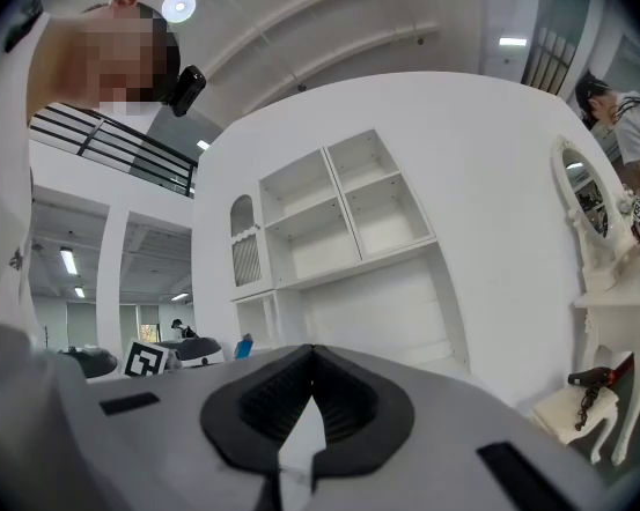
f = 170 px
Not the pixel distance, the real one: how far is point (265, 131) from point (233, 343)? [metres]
approximately 1.96 m
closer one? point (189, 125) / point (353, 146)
point (353, 146)
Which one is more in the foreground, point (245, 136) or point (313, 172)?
point (313, 172)
